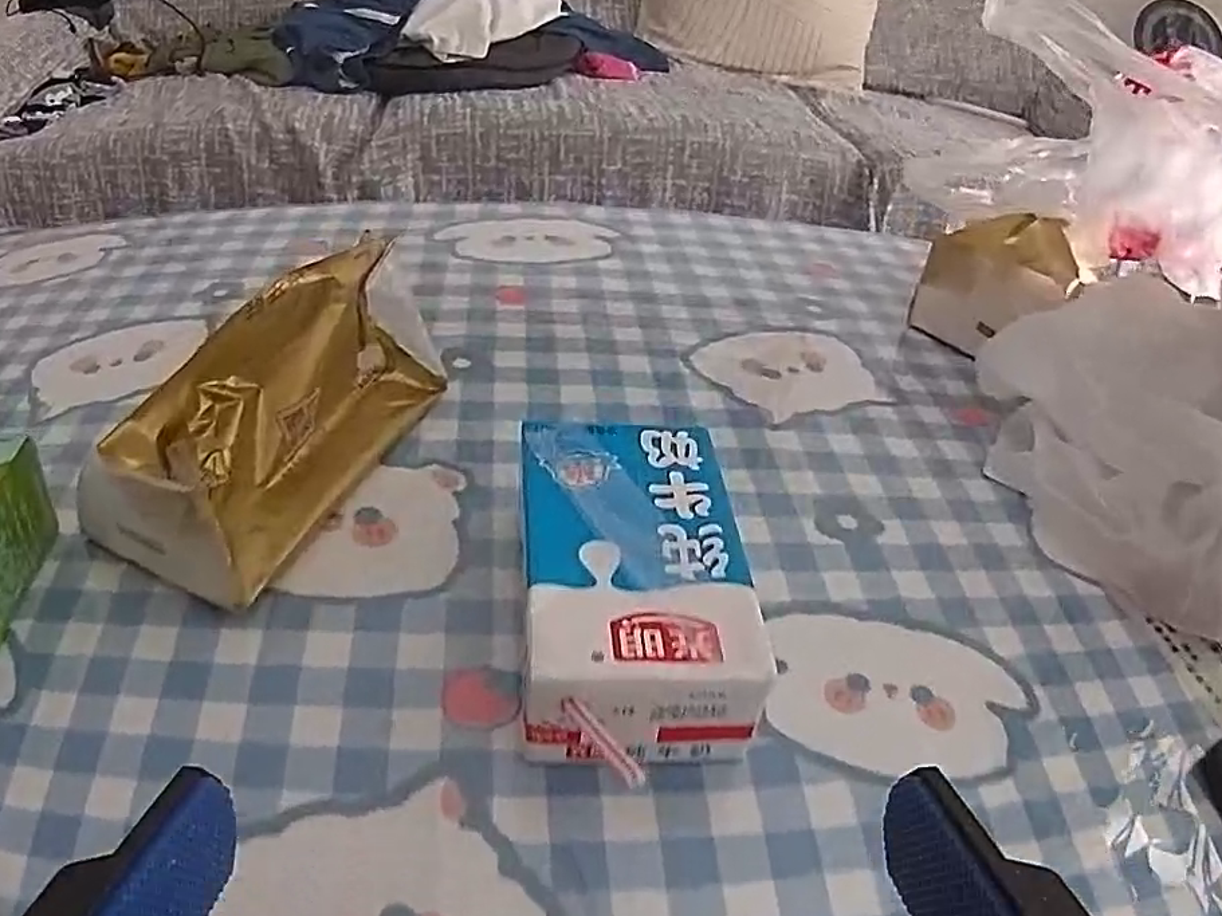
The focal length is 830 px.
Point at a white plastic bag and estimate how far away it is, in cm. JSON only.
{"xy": [1179, 472], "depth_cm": 29.4}
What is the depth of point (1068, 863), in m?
0.211
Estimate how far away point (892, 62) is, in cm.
135.7
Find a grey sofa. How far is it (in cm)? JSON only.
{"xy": [459, 145], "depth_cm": 93.6}
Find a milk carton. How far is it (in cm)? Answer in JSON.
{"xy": [643, 593], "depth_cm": 22.5}
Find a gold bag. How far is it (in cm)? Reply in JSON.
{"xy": [267, 432], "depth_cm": 28.1}
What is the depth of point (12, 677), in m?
0.230
